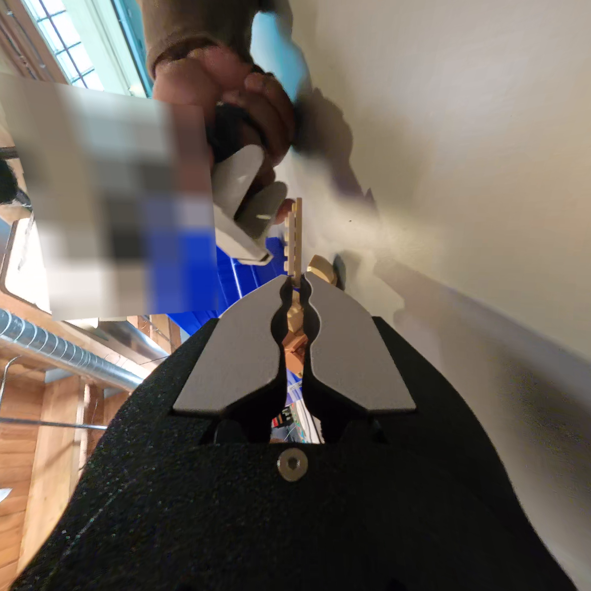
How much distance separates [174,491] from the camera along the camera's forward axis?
46mm

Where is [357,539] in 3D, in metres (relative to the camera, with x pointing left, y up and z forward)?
(-0.010, -0.040, 0.041)

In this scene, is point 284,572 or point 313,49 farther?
point 313,49

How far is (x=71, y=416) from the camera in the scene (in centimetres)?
296.1

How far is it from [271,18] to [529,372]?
0.961 ft

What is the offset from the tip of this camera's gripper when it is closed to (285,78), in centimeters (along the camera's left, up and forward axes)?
(0.7, 16.8, 6.0)

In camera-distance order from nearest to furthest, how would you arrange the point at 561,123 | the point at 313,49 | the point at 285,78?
the point at 561,123 → the point at 313,49 → the point at 285,78

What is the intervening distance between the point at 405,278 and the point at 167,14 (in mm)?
226

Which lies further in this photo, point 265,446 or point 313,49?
point 313,49

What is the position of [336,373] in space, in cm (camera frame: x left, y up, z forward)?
(-1.2, -2.3, 7.3)

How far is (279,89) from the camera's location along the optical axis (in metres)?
0.17

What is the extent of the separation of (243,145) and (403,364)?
0.16 metres

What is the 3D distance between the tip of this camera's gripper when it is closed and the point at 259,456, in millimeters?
103

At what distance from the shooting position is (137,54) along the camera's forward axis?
16.093 feet

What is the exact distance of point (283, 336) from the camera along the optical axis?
0.11 metres

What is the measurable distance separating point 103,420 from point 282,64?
5.33 metres

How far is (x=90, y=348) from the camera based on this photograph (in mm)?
3269

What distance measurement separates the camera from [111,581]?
3.7 cm

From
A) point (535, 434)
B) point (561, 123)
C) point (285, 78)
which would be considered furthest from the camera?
point (285, 78)

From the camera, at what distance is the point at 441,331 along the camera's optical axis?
10.8 centimetres

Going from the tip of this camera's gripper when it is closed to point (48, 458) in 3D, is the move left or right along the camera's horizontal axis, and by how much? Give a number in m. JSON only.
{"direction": "left", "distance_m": 2.716}

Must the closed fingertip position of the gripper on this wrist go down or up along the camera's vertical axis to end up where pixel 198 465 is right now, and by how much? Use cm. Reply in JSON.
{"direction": "down", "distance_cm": 4.4}

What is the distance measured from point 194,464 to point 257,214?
0.15 metres

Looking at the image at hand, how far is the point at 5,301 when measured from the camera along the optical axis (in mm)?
2208

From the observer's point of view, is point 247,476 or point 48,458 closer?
point 247,476

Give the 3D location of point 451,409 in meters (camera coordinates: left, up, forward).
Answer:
(-0.040, -0.029, 0.063)

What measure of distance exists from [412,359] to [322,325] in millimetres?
31
